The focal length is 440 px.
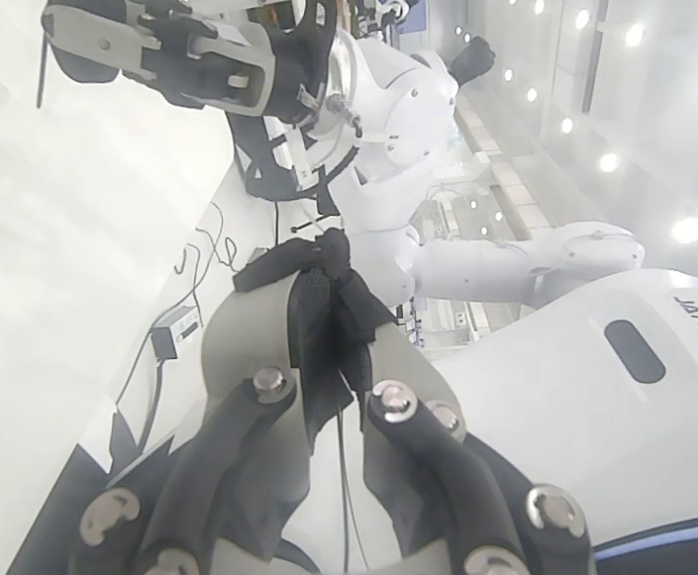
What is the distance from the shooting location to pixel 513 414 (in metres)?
0.398

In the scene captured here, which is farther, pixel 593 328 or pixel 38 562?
pixel 38 562

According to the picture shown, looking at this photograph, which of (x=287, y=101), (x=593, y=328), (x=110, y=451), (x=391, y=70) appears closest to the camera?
(x=287, y=101)

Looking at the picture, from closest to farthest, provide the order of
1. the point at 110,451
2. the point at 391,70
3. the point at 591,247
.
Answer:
the point at 391,70 < the point at 591,247 < the point at 110,451

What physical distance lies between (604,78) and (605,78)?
2.9 centimetres

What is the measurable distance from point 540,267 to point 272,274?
1.694 feet

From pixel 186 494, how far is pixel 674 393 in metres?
0.379

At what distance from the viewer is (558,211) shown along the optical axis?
5395 mm

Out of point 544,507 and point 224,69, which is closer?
point 544,507

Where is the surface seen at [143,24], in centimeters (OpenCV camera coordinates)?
(-11.2, -14.4, 23.9)

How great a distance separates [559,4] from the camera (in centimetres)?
552.2

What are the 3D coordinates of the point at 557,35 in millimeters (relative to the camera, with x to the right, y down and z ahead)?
(2602, -3140, 5526)

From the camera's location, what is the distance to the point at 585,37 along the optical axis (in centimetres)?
508.1

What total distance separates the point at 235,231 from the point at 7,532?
252.5 centimetres

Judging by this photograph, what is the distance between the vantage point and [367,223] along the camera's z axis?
458 millimetres

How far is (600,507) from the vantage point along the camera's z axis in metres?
0.331

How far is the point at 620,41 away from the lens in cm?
458.7

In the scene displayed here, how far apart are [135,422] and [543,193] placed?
216.95 inches

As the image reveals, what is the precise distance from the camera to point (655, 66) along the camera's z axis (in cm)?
422.1

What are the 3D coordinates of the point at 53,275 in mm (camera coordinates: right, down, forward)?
(-252, -10, 375)

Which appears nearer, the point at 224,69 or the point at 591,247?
the point at 224,69

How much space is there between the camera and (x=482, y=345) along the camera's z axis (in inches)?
19.14

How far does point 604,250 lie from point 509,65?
681.5 centimetres
